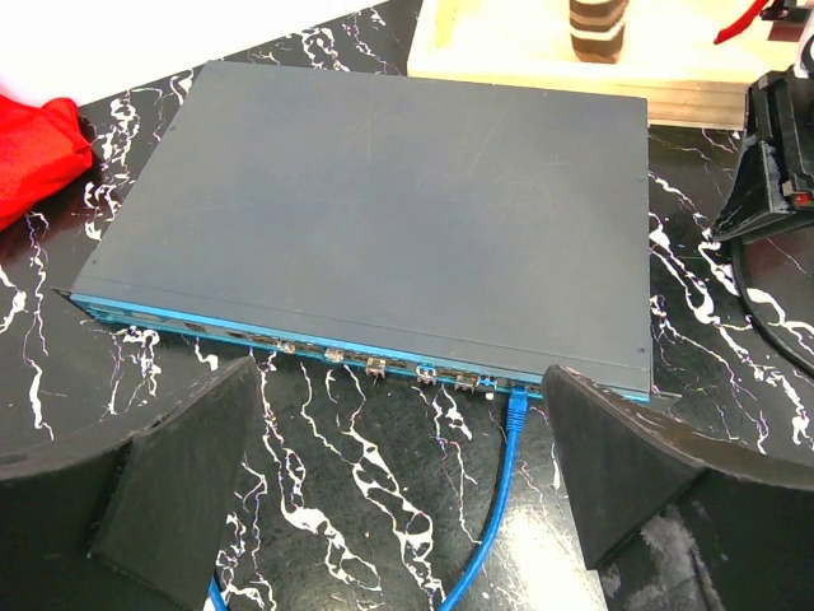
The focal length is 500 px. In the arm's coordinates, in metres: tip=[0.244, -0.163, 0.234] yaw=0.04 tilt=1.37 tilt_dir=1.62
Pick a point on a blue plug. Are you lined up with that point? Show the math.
Blue plug: pixel (515, 405)
Spot straight below the gripper: (425, 494)
Error right in the picture ≈ 0.064 m
Error up in the picture ≈ 0.056 m
Picture right, in the arm's axes = (cos(yaw), sin(yaw)) = (cos(0.04), sin(0.04)) = (0.999, 0.040)
Picture up, in the arm's axes = (-sin(yaw), cos(yaw)) = (-0.040, 0.999)
Move = error right * picture right + error up * picture up = 0.064 * (0.999, 0.040) + 0.056 * (-0.040, 0.999) = (0.062, 0.059) m
Target = tip + move = (0.244, -0.163) + (0.062, 0.059) = (0.306, -0.104) m
Distance to move = sqrt(0.062^2 + 0.059^2) = 0.086 m
Lined up (within 0.02 m)? 0.086 >= 0.02, so no
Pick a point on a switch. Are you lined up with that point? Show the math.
Switch: pixel (369, 191)
Spot straight below the gripper: (425, 494)
Error right in the picture ≈ -0.045 m
Error up in the picture ≈ 0.236 m
Picture right, in the arm's axes = (cos(yaw), sin(yaw)) = (cos(0.04), sin(0.04)) = (0.999, 0.040)
Picture up, in the arm's axes = (-sin(yaw), cos(yaw)) = (-0.040, 0.999)
Move = error right * picture right + error up * picture up = -0.045 * (0.999, 0.040) + 0.236 * (-0.040, 0.999) = (-0.054, 0.234) m
Target = tip + move = (0.244, -0.163) + (-0.054, 0.234) = (0.190, 0.071) m
Distance to move = sqrt((-0.054)^2 + 0.234^2) = 0.240 m
Lined up (within 0.02 m)? 0.240 >= 0.02, so no
